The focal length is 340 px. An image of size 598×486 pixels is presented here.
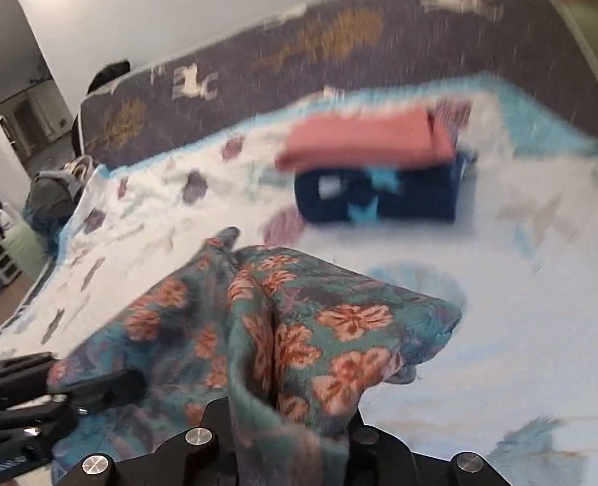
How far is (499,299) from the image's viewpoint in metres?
0.253

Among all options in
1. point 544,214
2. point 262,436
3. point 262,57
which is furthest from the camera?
point 262,57

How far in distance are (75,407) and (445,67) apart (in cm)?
94.6

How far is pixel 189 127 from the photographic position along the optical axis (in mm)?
1109

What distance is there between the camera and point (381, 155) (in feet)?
1.148

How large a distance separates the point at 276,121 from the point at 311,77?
0.650ft

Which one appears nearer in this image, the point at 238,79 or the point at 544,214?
the point at 544,214

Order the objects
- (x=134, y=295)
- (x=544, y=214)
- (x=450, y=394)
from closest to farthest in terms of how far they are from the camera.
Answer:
(x=450, y=394) < (x=544, y=214) < (x=134, y=295)

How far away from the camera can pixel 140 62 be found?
4.291ft

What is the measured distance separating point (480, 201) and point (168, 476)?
428 mm

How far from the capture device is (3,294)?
9.403 feet

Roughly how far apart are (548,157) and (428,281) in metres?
0.495

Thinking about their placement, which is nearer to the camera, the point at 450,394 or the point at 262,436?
the point at 262,436

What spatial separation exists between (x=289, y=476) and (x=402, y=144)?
0.341 meters

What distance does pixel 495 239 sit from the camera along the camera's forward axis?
0.320m

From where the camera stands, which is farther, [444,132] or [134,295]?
[134,295]

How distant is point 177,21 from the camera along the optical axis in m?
1.165

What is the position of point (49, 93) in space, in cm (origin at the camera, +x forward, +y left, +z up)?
(282.0, 274.9, 181.1)

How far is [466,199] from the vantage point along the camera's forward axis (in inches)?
15.50

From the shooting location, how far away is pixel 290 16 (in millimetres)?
1015

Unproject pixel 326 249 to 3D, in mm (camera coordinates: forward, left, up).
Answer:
(373, -30, -7)

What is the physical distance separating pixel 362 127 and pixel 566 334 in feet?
0.989

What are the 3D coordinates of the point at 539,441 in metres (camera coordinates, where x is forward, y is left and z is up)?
(0.147, -0.155, -0.117)
